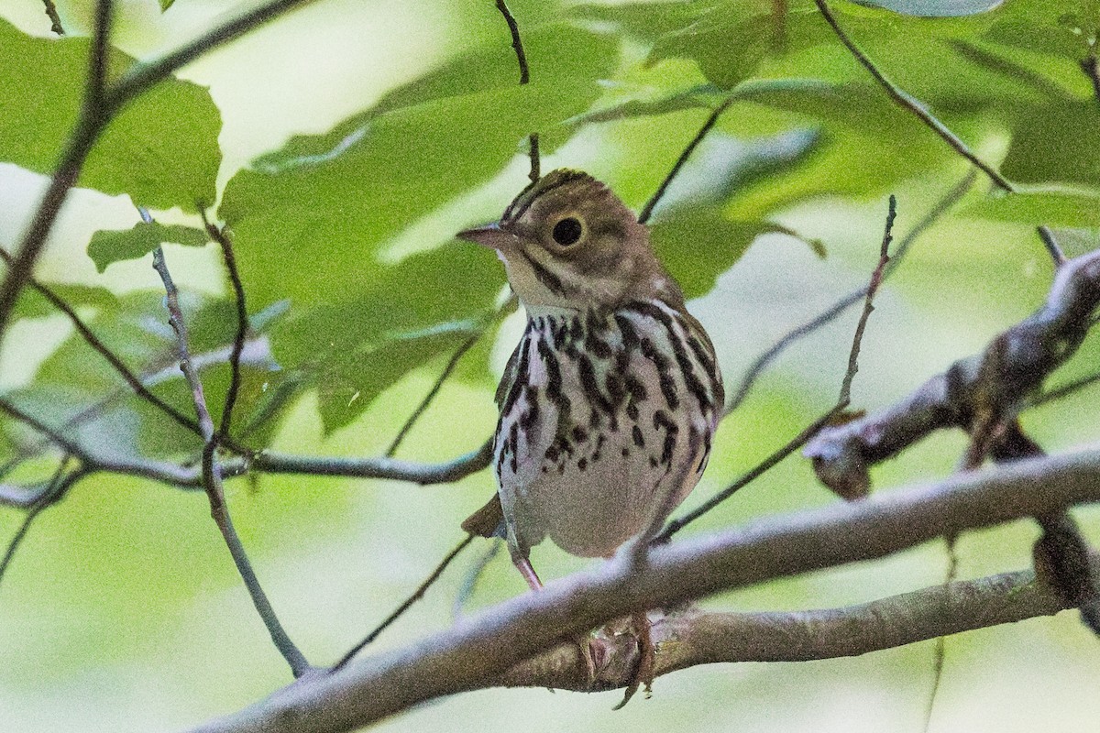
Is the bird's width bigger than 30 mm? -> yes
need width of the serrated leaf at (159,370)
[mm] No need to be exact. Tell me briefly. -> 41 mm
Measure the width of the thin twig at (215,478) from the image. [mm] No need to be exact. Tell me briefly. -> I'd say 3 mm.
How much distance separates the camera from the serrated leaf at (159,370) in mm? No need to be exact. Tell me briefly. -> The depth is 413 mm.
